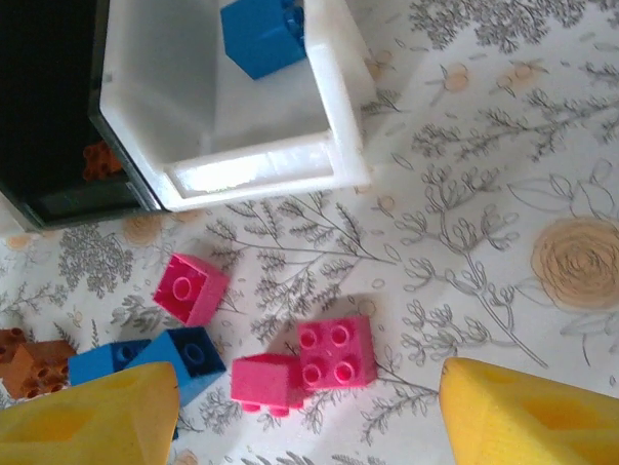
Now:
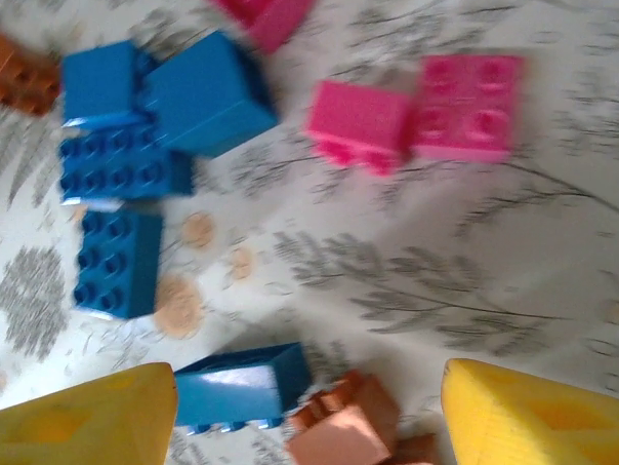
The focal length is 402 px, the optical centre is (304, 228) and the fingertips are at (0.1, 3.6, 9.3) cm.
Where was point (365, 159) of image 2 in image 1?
[274, 410]
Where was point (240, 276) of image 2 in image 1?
out of view
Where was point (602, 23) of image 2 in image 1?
[409, 269]
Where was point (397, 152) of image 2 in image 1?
[290, 404]
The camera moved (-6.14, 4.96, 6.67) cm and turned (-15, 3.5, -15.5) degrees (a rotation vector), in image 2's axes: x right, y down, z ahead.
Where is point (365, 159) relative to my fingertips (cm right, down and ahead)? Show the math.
In image 1: (274, 410)
Lens distortion: small
With the camera's turn undone = (274, 410) rotated by (15, -3.5, 15.5) degrees = (221, 280)
Disparity in x = 221 − 365 = -144 px
Pixels from centre = 221 − 304 = -83 px
Depth = (focal length × move right − pixels from centre × move ahead) ÷ disparity = (402 × (-6.14) − (-83) × 6.67) ÷ (-144) = (-2468.28 − (-553.61)) ÷ (-144) = -1914.67 ÷ (-144) = 13.3 cm
Right of the camera = (x − centre x) × depth ÷ focal length = (365 − 304) × 13.3 ÷ 402 = 2.0 cm
Down from the camera = (y − centre y) × depth ÷ focal length = (159 − 228) × 13.3 ÷ 402 = -2.3 cm
From the fingertips = (right, down, depth) − fingertips = (2.0, -2.3, 13.3) − (0.1, 3.6, 9.3) = (1.9, -5.9, 4.0) cm
Between the fingers? no
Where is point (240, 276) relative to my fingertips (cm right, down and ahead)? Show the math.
In image 1: out of view, so can't triangulate
Estimated depth ≈ 17.8 cm
Right of the camera = (x − centre x) × depth ÷ focal length = (240 − 304) × 17.8 ÷ 402 = -2.8 cm
Down from the camera = (y − centre y) × depth ÷ focal length = (276 − 228) × 17.8 ÷ 402 = 2.1 cm
From the fingertips = (right, down, depth) − fingertips = (-2.8, 2.1, 17.8) − (0.1, 3.6, 9.3) = (-2.9, -1.5, 8.5) cm
Between the fingers? no
